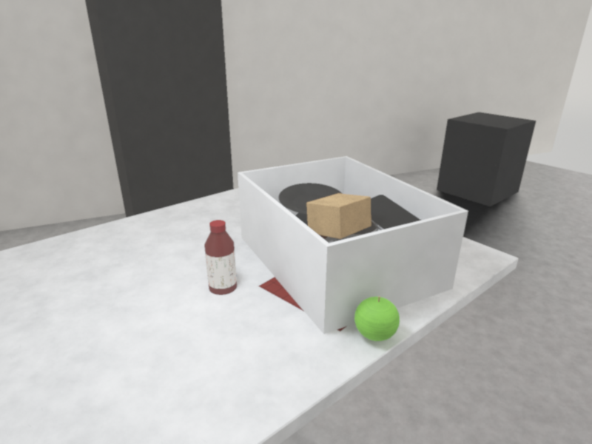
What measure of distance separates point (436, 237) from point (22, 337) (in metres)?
0.733

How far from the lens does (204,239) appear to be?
1016mm

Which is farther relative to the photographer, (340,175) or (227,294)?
(340,175)

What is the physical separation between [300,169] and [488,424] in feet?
4.393

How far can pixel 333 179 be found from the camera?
1.076 m

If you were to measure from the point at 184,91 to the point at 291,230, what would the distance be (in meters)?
1.513

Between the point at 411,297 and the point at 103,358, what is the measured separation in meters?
0.540

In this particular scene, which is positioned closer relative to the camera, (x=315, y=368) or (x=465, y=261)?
(x=315, y=368)

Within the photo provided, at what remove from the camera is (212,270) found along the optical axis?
0.783 m

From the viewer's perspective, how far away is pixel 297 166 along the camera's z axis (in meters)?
1.012

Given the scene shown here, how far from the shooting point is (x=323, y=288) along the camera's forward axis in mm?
671

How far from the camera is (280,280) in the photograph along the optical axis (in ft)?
2.755

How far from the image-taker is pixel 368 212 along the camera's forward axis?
0.782m

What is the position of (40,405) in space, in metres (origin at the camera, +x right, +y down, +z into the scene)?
(-0.352, 0.253, 0.568)

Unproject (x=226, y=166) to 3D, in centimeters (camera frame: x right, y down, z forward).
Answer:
(-38.6, -30.7, 229.9)

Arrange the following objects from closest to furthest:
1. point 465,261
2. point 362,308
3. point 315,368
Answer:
1. point 315,368
2. point 362,308
3. point 465,261

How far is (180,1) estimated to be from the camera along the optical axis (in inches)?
72.94
